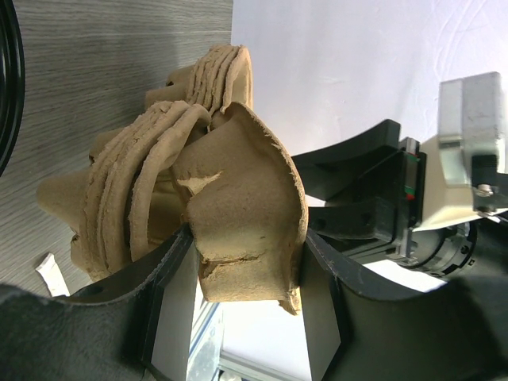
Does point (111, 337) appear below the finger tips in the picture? Yes.
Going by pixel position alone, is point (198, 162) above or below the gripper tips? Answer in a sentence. Point (198, 162) appears above the gripper tips in the image.
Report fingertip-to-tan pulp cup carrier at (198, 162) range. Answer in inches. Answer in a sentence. The tan pulp cup carrier lies roughly 1.6in from the fingertips.
